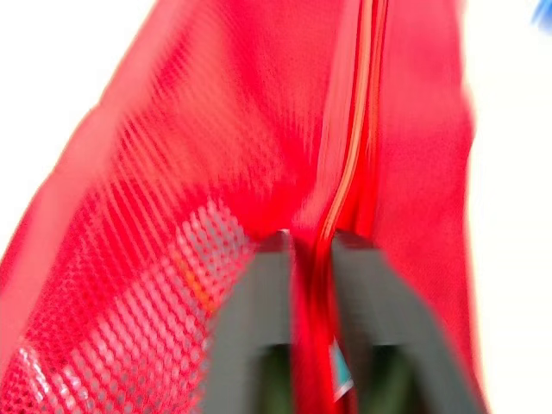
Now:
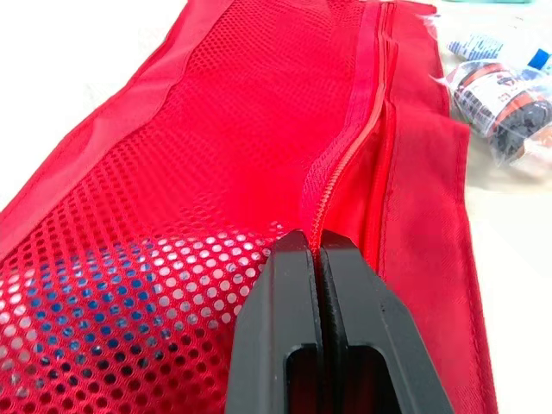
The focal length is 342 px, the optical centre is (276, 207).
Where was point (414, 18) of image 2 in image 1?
out of view
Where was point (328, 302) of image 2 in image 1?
on the gripper
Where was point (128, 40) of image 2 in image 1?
out of view
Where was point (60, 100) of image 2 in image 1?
out of view
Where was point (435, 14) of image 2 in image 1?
out of view
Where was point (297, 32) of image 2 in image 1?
out of view
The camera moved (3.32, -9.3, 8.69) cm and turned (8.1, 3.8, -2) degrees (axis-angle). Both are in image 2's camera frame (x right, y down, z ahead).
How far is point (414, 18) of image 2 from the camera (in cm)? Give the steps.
Match in image 1: out of view, so can't triangulate
Depth by eye ≈ 22.6 cm
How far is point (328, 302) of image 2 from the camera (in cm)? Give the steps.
Match in image 1: it moves with the camera, so can't triangulate
Depth by eye ≈ 6.5 cm
